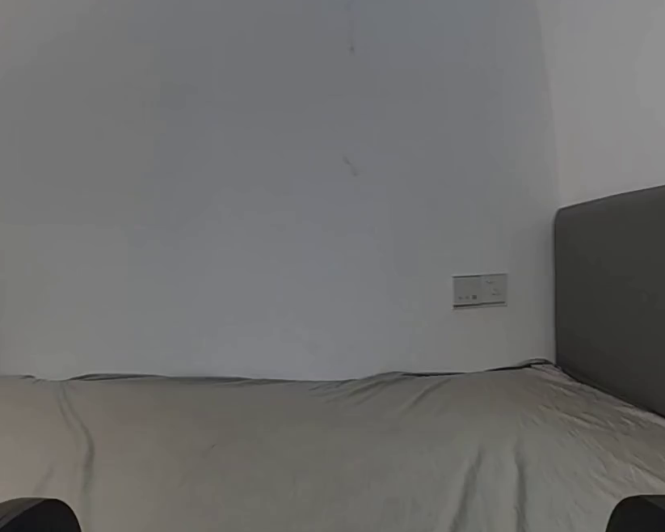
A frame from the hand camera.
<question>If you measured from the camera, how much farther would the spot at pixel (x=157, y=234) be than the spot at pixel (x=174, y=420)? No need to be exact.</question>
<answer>Just about 0.4 m.</answer>
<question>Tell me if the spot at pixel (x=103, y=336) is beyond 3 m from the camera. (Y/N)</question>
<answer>N</answer>
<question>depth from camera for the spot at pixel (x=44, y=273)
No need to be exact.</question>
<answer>The spot at pixel (x=44, y=273) sits about 1.4 m away.</answer>
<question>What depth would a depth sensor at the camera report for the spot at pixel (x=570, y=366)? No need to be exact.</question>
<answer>Roughly 1.2 m from the viewpoint.</answer>
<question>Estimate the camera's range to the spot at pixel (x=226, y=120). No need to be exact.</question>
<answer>The depth is 1.4 m.</answer>
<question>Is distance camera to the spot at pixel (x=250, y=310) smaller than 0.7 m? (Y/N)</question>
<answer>N</answer>
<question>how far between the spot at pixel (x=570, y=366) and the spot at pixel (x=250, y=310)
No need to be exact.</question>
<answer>1.0 m</answer>
